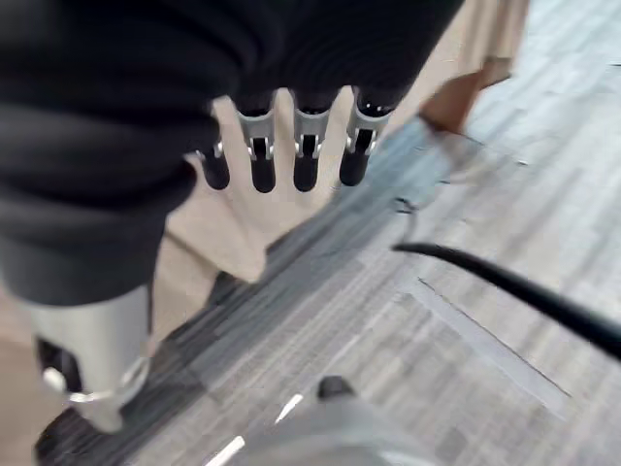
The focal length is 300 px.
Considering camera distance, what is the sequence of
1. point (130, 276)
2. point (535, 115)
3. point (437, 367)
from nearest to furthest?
1. point (130, 276)
2. point (437, 367)
3. point (535, 115)

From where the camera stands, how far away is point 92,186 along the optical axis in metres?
0.067

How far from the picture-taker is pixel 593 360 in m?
0.523

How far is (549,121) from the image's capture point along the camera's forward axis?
2.563ft

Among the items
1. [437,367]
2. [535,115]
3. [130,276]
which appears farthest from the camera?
[535,115]

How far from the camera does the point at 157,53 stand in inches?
1.95

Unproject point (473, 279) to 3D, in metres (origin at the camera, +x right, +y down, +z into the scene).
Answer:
(0.339, 0.057, 0.610)

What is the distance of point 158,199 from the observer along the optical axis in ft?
0.248

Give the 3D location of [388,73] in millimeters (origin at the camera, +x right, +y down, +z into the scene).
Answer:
(21, -45, 77)

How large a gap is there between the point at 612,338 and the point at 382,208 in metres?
0.579

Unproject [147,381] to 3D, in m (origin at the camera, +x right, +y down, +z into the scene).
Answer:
(-0.292, 0.243, 0.568)

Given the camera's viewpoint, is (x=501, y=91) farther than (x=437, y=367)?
Yes

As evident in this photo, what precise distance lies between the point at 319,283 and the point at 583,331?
1.585ft

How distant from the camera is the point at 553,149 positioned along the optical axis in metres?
0.742

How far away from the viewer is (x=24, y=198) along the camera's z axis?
0.063m

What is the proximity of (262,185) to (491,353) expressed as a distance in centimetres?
54.7

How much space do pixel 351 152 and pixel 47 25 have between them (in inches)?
5.09

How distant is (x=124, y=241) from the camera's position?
77 millimetres

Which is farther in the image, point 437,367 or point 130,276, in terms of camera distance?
point 437,367

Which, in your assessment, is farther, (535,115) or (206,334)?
(535,115)

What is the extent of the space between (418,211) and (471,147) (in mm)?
244

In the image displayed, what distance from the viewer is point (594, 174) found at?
0.699m

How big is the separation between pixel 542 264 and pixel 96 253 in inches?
29.67
